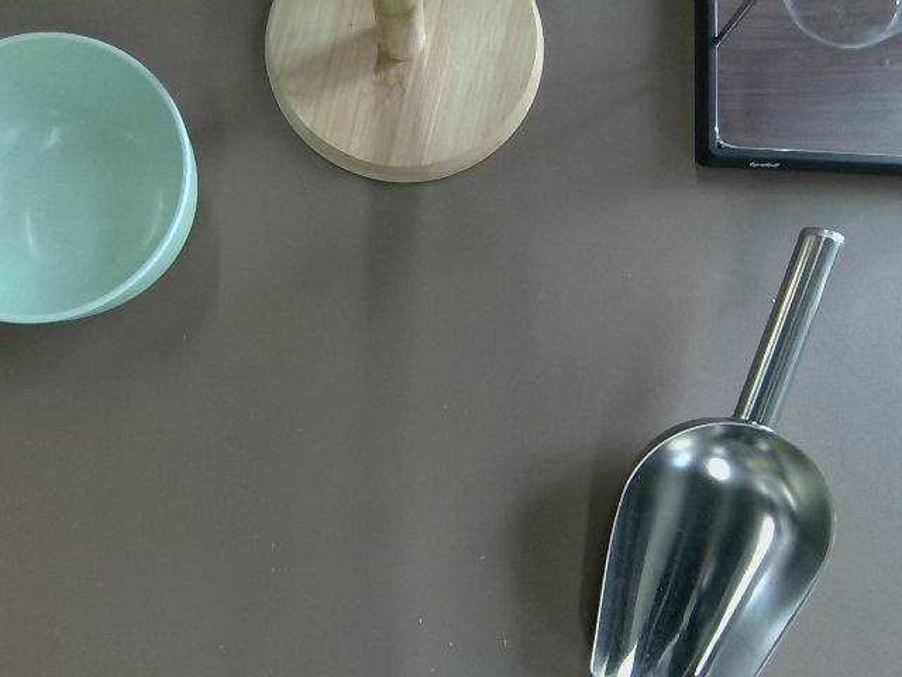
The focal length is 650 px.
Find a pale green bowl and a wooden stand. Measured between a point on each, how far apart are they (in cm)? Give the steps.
Pale green bowl: pixel (99, 175), depth ≈ 33.8 cm
Wooden stand: pixel (405, 90), depth ≈ 34.6 cm
Difference across the image ≈ 16.5 cm
Depth difference = 34.6 − 33.8 = 0.8 cm
Straight-line distance = √(difference across the image² + depth difference²) = √(16.5² + 0.8²) = 16.5 cm
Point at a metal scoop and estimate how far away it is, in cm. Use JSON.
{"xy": [722, 536], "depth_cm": 31.1}
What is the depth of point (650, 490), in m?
0.31
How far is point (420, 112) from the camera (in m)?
0.34
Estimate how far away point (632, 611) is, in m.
0.31
